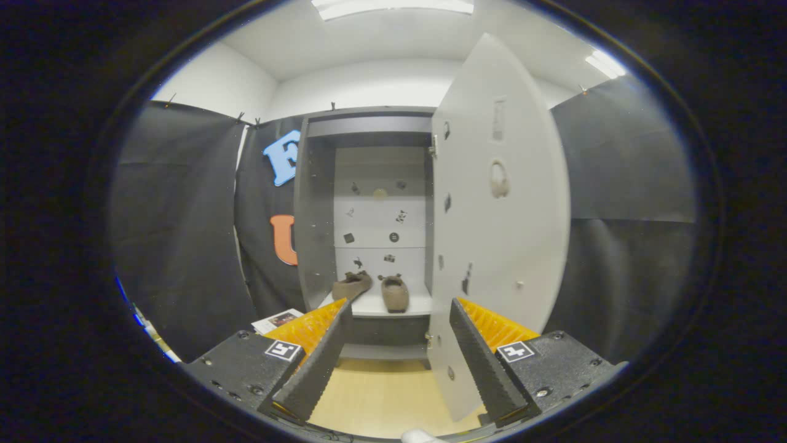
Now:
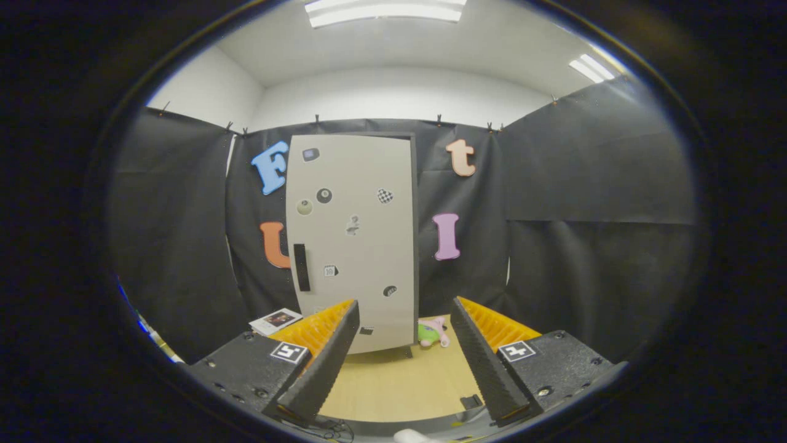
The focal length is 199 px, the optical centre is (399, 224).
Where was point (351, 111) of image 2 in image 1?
[370, 99]
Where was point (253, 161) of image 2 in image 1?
[265, 151]
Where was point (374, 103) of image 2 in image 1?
[394, 91]
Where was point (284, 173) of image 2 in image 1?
[296, 163]
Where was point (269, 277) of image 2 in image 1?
[279, 274]
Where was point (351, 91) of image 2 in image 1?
[370, 80]
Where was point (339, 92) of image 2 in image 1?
[357, 81]
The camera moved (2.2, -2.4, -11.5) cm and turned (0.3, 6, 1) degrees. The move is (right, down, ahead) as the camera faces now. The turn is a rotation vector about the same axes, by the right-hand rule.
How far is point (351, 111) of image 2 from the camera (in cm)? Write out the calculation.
Same point in image 1: (370, 99)
Lens distortion: too large to triangulate
Depth by eye ≈ 112.4 cm
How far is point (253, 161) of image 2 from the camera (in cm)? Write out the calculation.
Same point in image 1: (265, 151)
Lens distortion: too large to triangulate
Depth by eye ≈ 98.5 cm
